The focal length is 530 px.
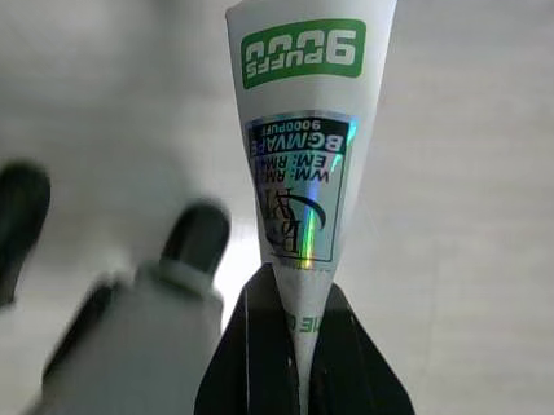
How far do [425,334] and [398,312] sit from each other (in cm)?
5.0

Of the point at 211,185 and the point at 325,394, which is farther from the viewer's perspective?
the point at 211,185

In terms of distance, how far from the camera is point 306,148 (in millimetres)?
77

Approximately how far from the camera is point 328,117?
78 millimetres

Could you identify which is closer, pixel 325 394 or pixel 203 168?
pixel 325 394

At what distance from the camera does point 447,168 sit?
668 millimetres

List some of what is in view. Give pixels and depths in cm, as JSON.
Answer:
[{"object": "white paper wrapper", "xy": [308, 142], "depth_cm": 7.7}]

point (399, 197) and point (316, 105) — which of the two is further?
point (399, 197)

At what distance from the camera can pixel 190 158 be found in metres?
0.645

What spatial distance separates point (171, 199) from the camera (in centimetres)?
64.8

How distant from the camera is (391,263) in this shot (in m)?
0.662

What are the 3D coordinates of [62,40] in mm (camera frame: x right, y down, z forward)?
(-257, -201, 617)

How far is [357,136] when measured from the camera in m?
0.080

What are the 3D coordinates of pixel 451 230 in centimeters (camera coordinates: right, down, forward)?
(21.7, 2.9, 67.3)

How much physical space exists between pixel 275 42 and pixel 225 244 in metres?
0.572

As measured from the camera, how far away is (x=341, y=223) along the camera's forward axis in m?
0.078

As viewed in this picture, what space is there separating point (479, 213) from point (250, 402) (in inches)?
26.05
